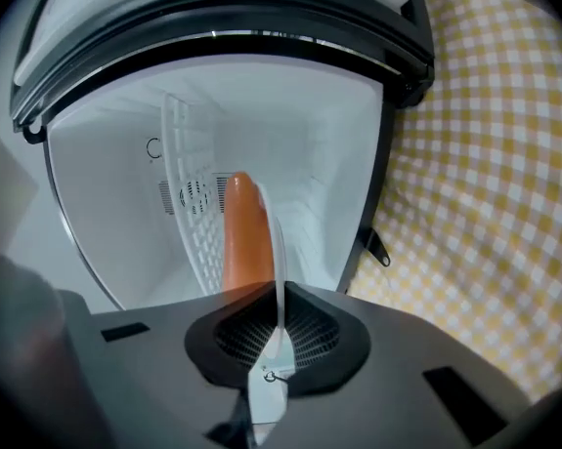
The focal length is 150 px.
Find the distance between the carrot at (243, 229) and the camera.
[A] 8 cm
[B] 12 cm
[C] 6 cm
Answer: [B] 12 cm
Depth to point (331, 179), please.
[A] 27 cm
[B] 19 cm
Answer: [B] 19 cm
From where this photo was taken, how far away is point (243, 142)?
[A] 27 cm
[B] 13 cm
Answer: [A] 27 cm
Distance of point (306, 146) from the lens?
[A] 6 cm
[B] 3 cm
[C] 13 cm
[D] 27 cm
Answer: [D] 27 cm
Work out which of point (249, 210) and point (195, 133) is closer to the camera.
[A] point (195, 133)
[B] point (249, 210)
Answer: [B] point (249, 210)
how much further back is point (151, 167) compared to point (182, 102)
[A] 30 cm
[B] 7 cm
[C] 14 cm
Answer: [C] 14 cm
